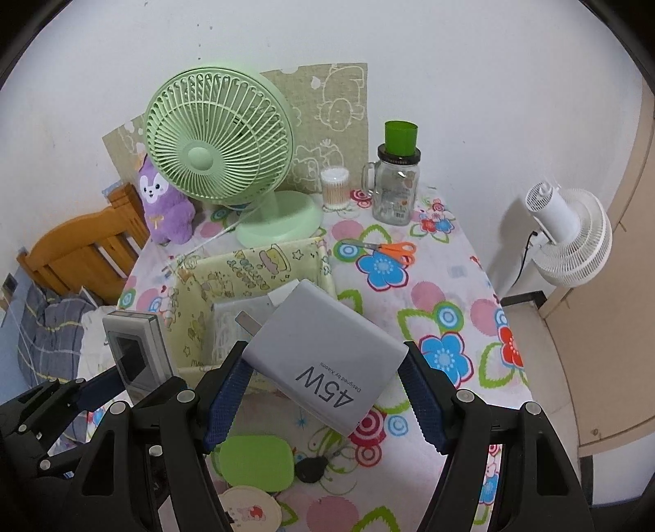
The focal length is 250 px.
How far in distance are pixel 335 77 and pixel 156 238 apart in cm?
49.9

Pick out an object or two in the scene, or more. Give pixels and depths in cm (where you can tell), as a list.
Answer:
- green case (256, 463): 22.5 cm
- white adapter (282, 293)
- box (254, 262): 31.2 cm

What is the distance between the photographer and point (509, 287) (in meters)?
0.624

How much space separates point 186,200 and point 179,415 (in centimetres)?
50.6

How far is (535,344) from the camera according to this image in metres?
0.943

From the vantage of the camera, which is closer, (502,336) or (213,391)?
(213,391)

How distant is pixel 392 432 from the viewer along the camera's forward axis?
9.61 inches

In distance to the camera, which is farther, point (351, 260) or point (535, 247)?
point (535, 247)

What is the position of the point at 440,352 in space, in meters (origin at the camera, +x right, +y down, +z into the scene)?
(0.150, 0.095, 0.297)

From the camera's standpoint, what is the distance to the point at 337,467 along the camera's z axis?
0.225 metres

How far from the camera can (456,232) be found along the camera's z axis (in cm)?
43.2

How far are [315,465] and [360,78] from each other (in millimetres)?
595

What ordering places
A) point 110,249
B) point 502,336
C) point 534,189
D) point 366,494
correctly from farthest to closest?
point 110,249, point 534,189, point 502,336, point 366,494

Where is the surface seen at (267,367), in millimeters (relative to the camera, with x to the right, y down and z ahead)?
(-23, 35, 95)

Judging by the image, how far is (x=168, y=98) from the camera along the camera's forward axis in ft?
0.618

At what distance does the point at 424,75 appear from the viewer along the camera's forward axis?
0.337m

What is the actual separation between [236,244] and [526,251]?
0.703 m

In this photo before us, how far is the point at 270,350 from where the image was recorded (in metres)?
0.097
